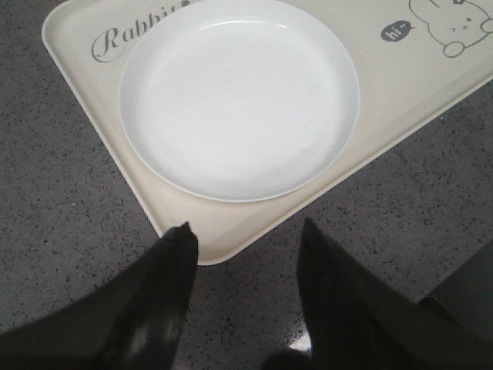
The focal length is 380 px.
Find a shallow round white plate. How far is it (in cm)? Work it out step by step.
Location: (240, 89)
Opposite edges: (120, 100), (359, 100)
Span in the image = 359 − 120 = 239 px
Real span ≈ 18.4 cm
Distance from the camera = focal length × real span / span in the image = 380 × 18.4 / 239 = 29.3 cm
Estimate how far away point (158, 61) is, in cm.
31.8
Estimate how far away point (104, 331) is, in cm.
6.6
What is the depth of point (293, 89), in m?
0.313
